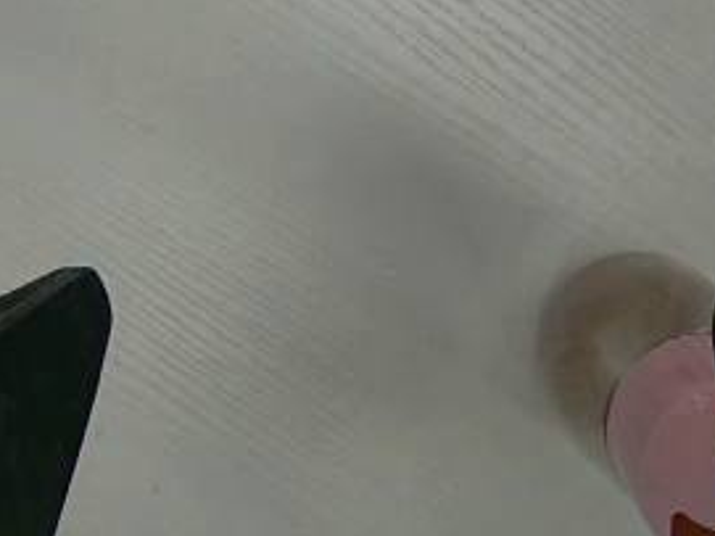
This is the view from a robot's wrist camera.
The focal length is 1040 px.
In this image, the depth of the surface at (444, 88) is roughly thirty-one centimetres.
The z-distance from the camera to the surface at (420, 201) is thirty-two centimetres.
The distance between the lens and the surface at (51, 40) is thirty-one centimetres.
